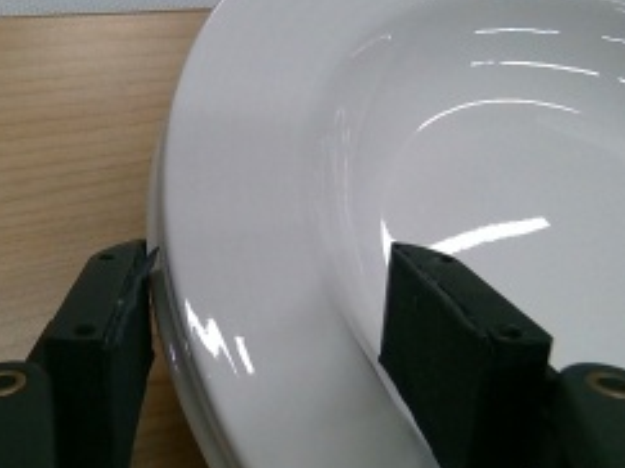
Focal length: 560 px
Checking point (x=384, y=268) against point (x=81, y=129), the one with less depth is point (x=384, y=268).
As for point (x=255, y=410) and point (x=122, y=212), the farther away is point (x=122, y=212).
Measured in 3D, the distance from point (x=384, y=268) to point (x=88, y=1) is 5.4 inches.
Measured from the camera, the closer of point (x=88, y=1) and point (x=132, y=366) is point (x=132, y=366).
